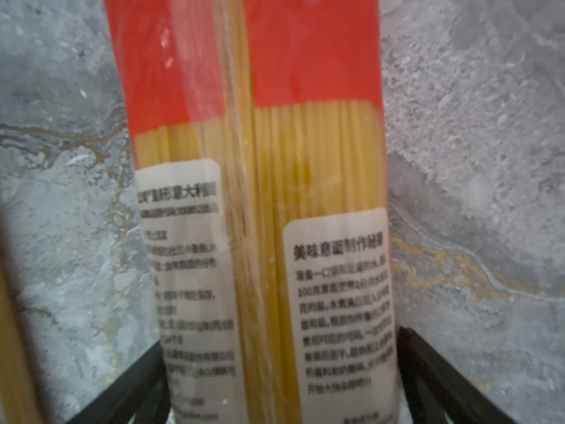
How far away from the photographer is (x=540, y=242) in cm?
9.0

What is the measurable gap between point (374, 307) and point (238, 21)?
0.086m

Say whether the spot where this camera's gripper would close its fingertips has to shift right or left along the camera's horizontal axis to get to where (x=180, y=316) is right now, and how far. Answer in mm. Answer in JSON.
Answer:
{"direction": "left", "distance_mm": 32}

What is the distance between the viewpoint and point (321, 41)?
0.214ft

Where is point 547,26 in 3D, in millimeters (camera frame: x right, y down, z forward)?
(96, -63, 82)

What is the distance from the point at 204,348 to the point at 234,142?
0.187 feet

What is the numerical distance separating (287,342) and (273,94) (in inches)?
2.63

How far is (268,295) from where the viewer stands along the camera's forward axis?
70 millimetres

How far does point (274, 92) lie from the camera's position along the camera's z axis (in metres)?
0.065

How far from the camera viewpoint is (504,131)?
86 mm

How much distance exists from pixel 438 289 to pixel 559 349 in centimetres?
5.3

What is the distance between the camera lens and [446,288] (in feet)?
0.308

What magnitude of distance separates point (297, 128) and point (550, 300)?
11.9 centimetres

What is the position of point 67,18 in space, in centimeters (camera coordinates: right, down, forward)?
(-8.3, -7.1, 9.3)

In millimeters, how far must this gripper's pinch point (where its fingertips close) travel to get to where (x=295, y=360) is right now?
26

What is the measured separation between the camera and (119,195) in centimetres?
9.9

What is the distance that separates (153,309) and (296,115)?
94 millimetres

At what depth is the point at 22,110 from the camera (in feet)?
0.320

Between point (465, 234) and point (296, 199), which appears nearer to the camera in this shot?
point (296, 199)

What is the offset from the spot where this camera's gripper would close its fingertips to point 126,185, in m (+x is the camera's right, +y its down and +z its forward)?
(-0.064, -0.059, 0.003)

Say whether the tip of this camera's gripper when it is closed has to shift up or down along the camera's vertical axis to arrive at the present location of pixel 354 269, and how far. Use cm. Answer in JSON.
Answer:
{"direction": "up", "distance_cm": 3.3}

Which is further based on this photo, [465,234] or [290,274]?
[465,234]

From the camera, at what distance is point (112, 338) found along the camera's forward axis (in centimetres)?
10.5

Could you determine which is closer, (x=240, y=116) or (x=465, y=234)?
(x=240, y=116)

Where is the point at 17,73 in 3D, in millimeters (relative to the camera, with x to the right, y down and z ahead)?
(-106, -52, 96)
